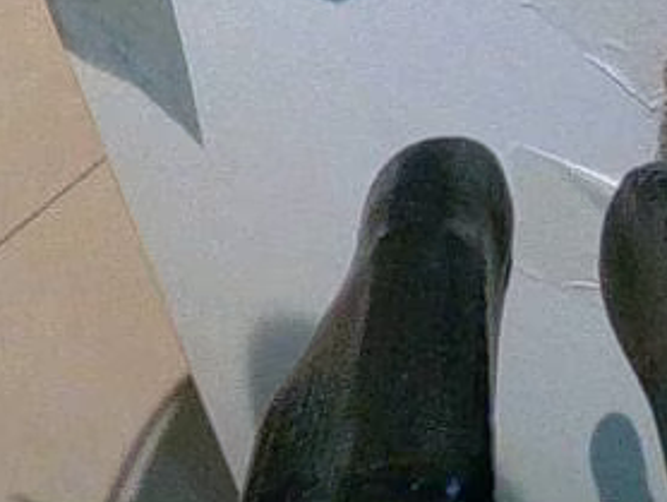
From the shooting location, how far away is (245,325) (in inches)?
15.53

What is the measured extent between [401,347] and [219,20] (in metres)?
0.193

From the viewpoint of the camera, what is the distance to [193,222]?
355mm

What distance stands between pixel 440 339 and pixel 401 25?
140 mm

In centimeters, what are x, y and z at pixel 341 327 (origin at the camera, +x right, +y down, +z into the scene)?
(0.1, 0.6, 7.2)

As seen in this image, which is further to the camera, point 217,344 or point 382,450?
point 217,344

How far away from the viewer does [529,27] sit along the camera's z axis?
0.171m

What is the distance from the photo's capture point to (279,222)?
1.000 feet

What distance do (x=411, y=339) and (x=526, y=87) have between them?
125 mm

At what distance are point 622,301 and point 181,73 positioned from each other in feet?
0.675

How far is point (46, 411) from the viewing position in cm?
85.8

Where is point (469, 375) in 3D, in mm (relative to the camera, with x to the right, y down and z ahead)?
(9, 8, 66)

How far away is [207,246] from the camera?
363 millimetres

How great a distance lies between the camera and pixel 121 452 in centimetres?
82.9

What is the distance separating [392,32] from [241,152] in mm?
100

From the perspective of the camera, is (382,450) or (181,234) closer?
(382,450)

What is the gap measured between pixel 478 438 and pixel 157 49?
0.238 m

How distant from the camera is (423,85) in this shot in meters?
0.205

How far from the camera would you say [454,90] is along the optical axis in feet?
0.652

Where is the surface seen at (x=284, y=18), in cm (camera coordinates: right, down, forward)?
(-1.1, -5.4, 22.5)
